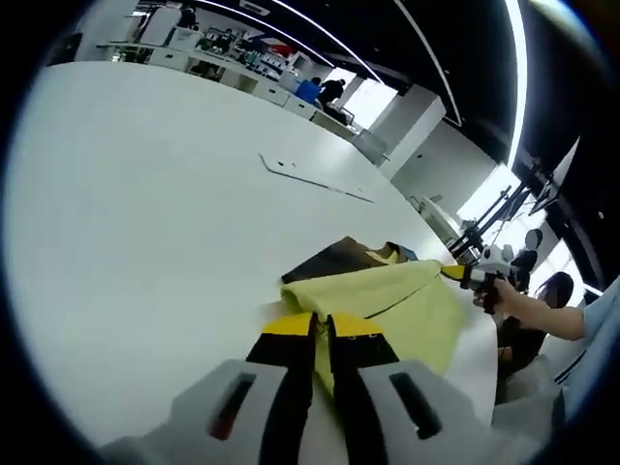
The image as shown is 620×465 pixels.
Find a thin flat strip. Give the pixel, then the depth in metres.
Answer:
(293,176), 0.307 metres

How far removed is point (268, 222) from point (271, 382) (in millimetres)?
163

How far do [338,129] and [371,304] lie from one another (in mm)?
2681

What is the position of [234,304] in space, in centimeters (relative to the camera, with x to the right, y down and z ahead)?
(-5.6, 5.1, 12.0)

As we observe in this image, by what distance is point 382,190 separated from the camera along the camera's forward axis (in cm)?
64.3

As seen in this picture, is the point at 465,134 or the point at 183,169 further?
the point at 465,134

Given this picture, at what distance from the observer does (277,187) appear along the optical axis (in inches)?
10.29

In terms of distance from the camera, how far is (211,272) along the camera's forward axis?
126 millimetres

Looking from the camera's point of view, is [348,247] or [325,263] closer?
[325,263]

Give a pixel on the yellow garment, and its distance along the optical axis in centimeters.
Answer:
(406, 301), 22.4 centimeters

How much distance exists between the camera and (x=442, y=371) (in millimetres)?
173

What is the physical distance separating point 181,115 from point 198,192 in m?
0.20

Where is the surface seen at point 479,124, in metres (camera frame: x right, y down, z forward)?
(3.263, -2.120, 2.805)

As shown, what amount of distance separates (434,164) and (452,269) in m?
4.69

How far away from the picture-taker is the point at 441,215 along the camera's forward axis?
1887mm

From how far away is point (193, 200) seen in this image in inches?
6.19

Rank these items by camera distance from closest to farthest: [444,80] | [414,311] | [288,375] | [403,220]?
1. [288,375]
2. [414,311]
3. [403,220]
4. [444,80]

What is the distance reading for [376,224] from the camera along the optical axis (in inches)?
15.01

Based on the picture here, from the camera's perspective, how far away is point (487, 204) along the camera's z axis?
3.32 m
